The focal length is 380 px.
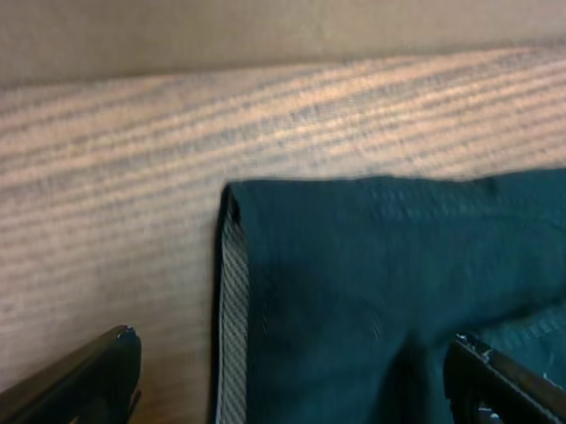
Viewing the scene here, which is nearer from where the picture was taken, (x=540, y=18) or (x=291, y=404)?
(x=291, y=404)

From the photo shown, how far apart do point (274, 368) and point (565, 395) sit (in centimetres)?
7.9

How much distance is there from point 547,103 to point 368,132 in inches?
3.69

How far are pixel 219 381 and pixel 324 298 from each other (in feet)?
0.138

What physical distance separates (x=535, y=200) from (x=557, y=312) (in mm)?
45

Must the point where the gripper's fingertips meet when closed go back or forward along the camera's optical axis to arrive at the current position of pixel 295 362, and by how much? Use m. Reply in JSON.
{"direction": "forward", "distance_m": 0.026}

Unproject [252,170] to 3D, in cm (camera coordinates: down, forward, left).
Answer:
(-1.6, 14.6, 1.1)

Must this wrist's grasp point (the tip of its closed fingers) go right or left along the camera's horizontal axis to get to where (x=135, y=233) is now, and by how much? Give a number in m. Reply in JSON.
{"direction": "left", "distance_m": 0.053}

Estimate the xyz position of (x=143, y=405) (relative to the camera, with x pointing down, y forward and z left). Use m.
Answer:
(0.058, 0.114, 0.041)

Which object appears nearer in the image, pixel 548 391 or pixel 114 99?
pixel 548 391

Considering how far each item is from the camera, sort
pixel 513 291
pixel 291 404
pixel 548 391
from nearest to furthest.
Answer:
1. pixel 548 391
2. pixel 291 404
3. pixel 513 291

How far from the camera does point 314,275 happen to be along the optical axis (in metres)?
0.131

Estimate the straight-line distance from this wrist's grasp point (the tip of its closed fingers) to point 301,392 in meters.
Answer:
0.033

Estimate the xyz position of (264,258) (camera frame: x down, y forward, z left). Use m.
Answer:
(0.016, 0.132, 0.006)

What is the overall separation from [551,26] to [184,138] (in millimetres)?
182

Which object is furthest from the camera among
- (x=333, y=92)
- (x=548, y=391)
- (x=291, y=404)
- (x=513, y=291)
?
(x=333, y=92)

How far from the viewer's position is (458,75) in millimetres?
176

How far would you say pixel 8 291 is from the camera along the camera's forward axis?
0.399 feet

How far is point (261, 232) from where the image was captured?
0.135 m

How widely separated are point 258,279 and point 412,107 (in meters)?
0.101

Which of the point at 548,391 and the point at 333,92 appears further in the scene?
the point at 333,92

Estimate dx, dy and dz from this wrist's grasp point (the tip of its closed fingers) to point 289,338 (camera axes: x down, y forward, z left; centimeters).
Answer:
(0.7, 2.8, 0.0)

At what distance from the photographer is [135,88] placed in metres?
0.154

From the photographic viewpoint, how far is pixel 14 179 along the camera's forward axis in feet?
0.444

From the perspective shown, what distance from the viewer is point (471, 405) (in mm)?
83

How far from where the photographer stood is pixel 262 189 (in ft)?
0.466

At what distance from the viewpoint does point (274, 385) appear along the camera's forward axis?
4.69 inches
